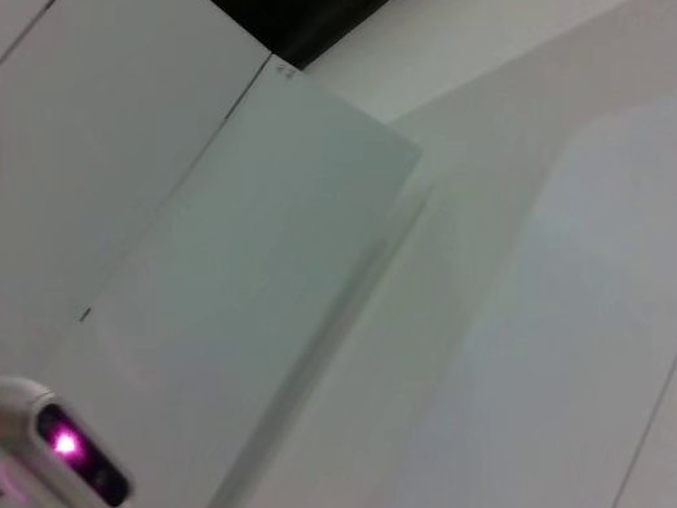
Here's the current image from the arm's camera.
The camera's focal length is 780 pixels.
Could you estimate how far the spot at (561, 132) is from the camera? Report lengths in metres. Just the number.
1.21
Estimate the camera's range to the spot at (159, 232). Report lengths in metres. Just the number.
1.38
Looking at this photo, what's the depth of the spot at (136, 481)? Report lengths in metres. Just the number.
1.29
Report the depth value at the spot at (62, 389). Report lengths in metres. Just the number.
1.29
